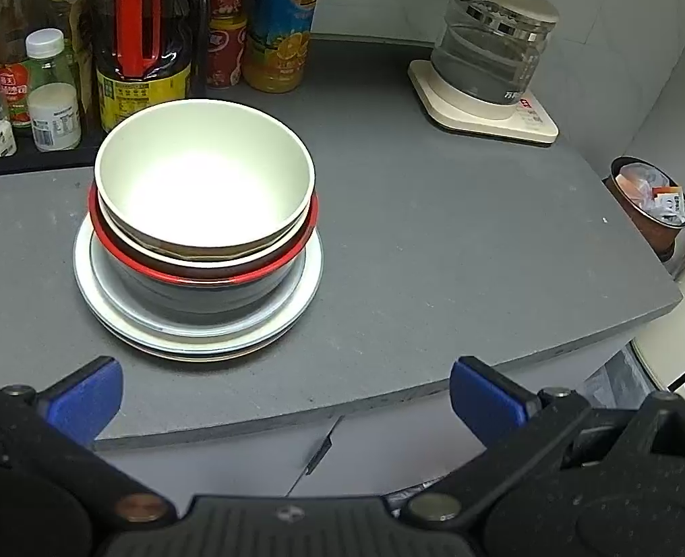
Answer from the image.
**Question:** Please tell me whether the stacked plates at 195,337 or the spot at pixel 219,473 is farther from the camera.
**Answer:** the spot at pixel 219,473

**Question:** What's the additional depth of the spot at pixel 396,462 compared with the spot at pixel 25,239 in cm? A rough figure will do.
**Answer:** 26 centimeters

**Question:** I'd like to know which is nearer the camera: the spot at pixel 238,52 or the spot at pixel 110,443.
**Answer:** the spot at pixel 110,443

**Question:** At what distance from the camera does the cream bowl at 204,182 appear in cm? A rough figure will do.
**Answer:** 34 centimeters

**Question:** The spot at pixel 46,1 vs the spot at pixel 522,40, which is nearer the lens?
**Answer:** the spot at pixel 46,1

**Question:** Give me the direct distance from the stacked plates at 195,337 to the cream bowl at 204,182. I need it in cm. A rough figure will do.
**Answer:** 11 centimeters

